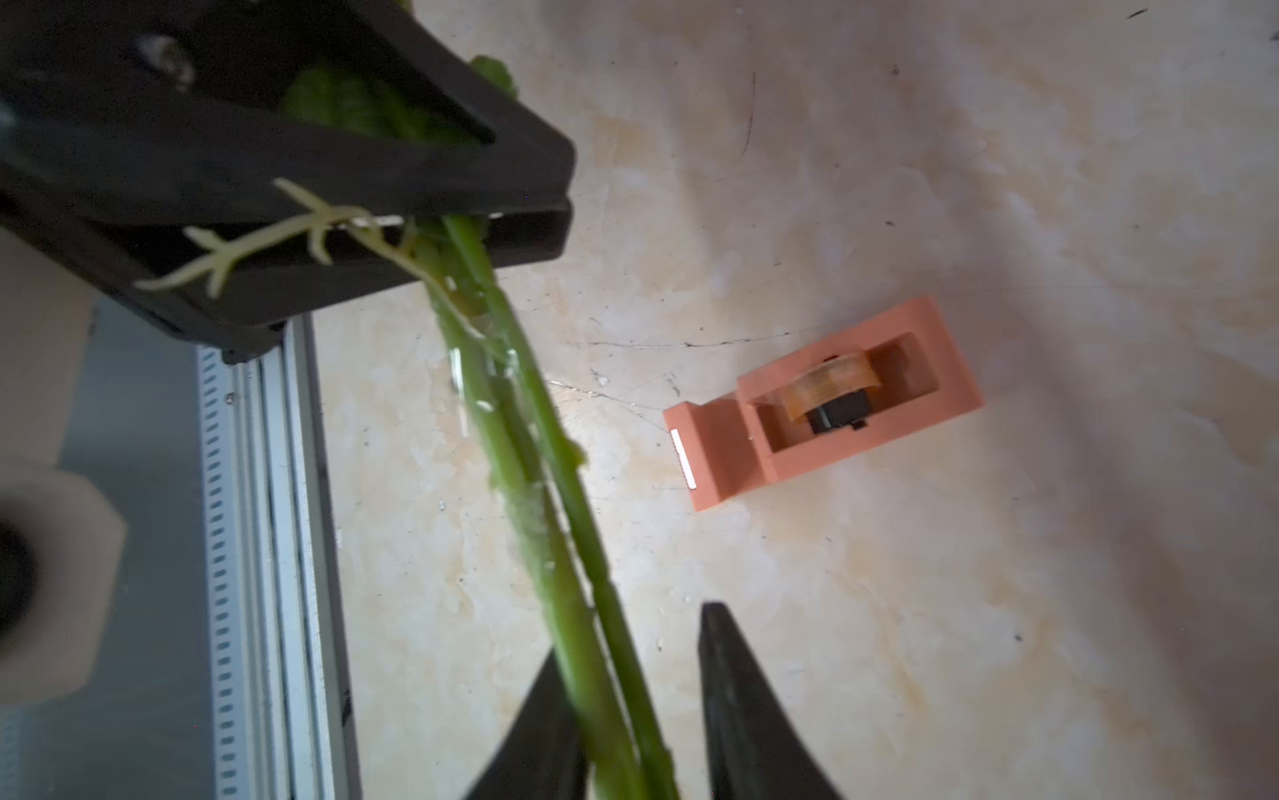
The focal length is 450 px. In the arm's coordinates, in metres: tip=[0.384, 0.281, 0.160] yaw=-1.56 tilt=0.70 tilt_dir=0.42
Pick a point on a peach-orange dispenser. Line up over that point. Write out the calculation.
Peach-orange dispenser: at (748, 440)
Where the gripper would land: (647, 648)
Offset right in the picture ≈ 0.011 m
Offset up in the picture ≈ 0.051 m
Picture right, in the arm's axes = (cos(yaw), sin(yaw)) = (cos(-1.56), sin(-1.56)) = (0.011, -1.000)
Picture up, in the arm's axes = (-sin(yaw), cos(yaw)) = (1.000, 0.011)
Move = offset right × picture right + offset up × picture up = 0.011 × (0.011, -1.000) + 0.051 × (1.000, 0.011) = (0.051, -0.010) m
Goal = tip + move = (0.384, 0.281) + (0.051, -0.010) = (0.435, 0.271) m
Length of the move = √(0.051² + (-0.010)²) = 0.052 m
Lined up before the move (within 0.02 m)? 0.052 ≥ 0.02, so no
